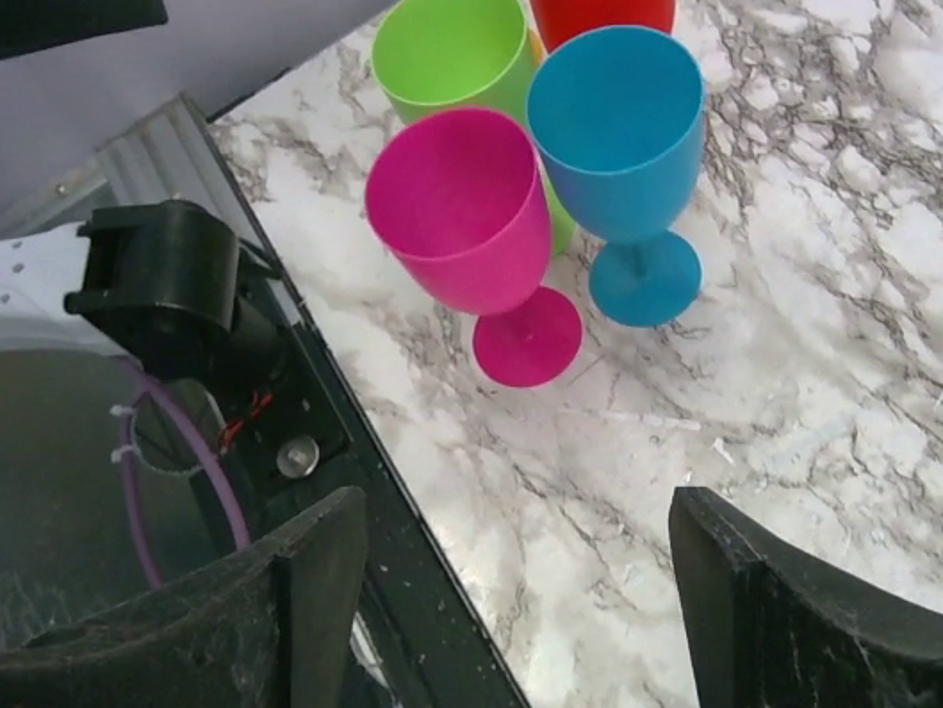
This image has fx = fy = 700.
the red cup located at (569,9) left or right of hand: right
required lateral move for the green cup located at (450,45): left
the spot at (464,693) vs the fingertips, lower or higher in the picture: lower
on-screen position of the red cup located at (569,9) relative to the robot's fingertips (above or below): above
